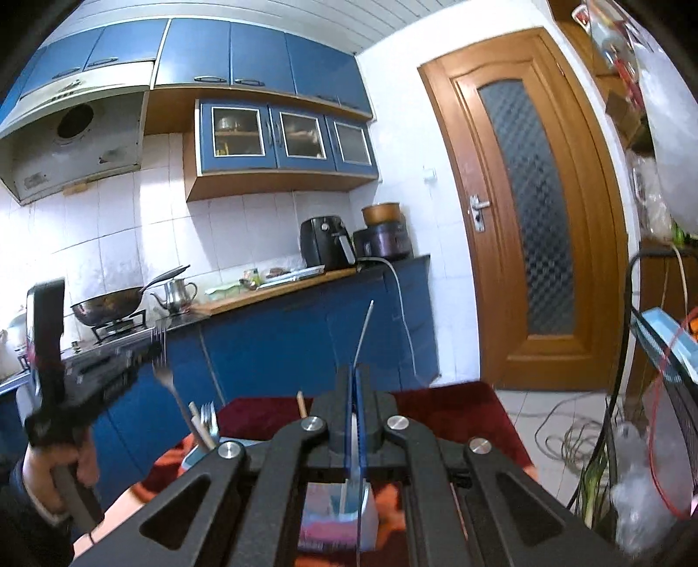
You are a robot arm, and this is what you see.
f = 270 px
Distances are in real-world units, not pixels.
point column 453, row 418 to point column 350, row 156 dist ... 145 centimeters
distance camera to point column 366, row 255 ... 145 centimeters
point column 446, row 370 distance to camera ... 160 centimeters
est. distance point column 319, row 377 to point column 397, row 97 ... 162 centimeters
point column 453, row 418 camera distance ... 37 centimeters
